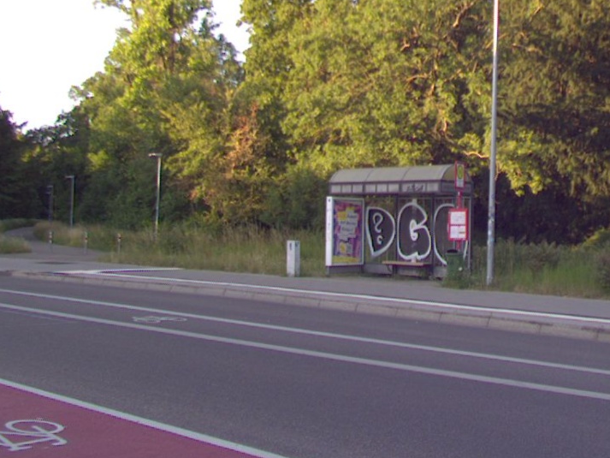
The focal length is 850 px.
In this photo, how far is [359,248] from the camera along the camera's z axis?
24.4 metres

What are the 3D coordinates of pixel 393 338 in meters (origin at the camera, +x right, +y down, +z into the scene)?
(1.29, 1.51, 12.13)

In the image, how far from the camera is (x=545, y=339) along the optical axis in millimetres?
12203

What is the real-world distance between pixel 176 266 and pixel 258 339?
17.1 metres

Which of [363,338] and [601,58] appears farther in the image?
[601,58]

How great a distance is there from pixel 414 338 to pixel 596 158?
3394 cm

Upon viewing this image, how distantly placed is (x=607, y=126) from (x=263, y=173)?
18.2 m

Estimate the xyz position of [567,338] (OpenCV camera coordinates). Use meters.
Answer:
(3.97, 1.62, 12.54)

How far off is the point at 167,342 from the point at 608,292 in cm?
978

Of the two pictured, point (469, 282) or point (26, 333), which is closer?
point (26, 333)

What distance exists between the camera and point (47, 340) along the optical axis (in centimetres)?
1153

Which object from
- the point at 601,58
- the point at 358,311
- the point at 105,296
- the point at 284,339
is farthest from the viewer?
the point at 601,58

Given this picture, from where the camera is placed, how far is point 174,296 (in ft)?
63.8

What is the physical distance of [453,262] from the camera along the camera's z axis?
19779 millimetres

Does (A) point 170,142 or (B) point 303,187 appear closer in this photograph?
(B) point 303,187

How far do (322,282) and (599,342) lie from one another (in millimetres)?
11178

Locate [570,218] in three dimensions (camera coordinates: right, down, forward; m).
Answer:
(13.99, -0.47, 43.53)

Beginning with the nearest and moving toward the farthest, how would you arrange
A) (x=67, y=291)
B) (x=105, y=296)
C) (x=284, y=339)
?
(x=284, y=339)
(x=105, y=296)
(x=67, y=291)

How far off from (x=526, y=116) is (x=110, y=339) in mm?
34463

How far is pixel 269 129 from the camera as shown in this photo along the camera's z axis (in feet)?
134

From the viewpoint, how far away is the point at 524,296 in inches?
720

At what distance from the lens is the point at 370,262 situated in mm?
24588

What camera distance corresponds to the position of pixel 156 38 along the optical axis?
55.2m
